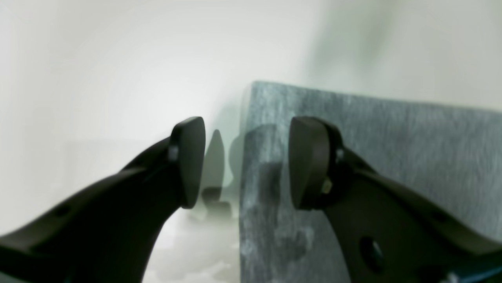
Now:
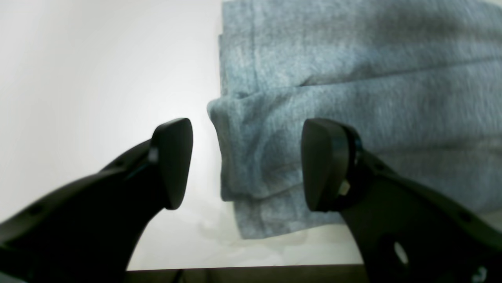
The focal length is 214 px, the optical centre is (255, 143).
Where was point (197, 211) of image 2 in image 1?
out of view
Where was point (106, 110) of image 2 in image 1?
out of view
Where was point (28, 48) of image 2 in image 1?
out of view
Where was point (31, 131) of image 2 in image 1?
out of view
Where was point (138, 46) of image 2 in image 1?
out of view
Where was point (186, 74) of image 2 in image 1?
out of view
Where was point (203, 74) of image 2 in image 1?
out of view
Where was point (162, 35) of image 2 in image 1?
out of view
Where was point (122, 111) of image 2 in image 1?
out of view
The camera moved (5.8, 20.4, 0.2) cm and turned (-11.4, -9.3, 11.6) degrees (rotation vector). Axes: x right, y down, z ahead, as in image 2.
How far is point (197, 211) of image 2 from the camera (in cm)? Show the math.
Same point in image 1: out of view, so can't triangulate
Estimated depth ~ 19.4 cm
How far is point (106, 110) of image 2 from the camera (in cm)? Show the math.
Same point in image 1: out of view, so can't triangulate
Estimated depth ~ 18.5 cm
